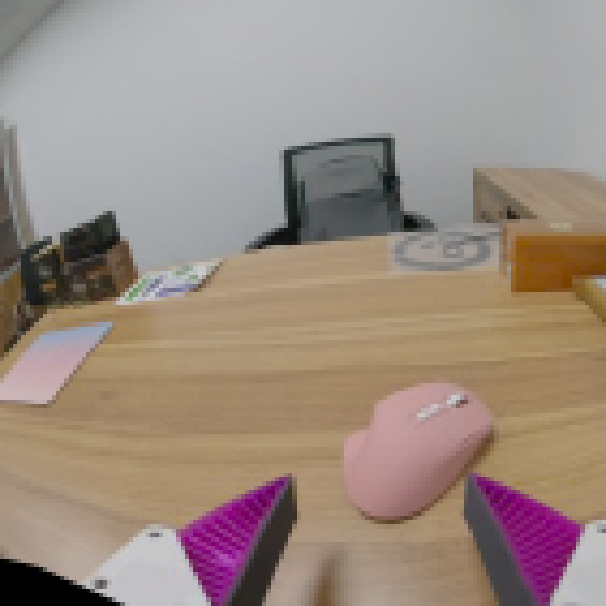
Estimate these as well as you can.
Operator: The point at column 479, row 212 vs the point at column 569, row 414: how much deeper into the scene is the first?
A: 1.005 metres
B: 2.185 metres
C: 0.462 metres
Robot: A
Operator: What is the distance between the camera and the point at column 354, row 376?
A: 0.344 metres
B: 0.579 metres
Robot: A
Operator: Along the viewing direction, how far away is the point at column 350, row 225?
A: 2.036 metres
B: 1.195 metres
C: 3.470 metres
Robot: B
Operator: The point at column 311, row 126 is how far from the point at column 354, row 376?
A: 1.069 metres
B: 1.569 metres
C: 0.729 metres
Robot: B
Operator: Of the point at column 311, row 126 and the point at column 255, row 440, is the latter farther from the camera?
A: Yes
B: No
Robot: B
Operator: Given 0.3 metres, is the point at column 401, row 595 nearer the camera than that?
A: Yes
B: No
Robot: A
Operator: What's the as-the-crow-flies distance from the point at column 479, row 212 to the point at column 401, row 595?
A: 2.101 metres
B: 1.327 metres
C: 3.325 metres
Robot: B
